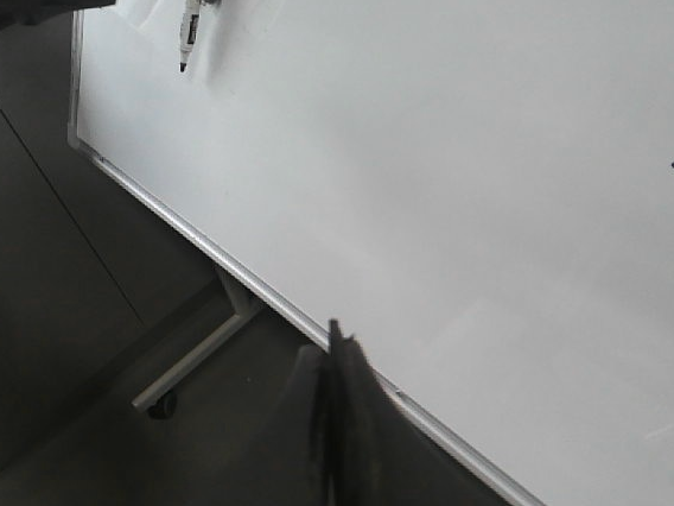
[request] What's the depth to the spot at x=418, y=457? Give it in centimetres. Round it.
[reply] 8 cm
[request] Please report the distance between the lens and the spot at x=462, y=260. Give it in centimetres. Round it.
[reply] 41 cm
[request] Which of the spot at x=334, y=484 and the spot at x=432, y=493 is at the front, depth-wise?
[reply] the spot at x=432, y=493
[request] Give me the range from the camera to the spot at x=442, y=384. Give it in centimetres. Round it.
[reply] 45 cm
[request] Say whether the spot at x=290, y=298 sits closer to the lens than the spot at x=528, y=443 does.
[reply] nope
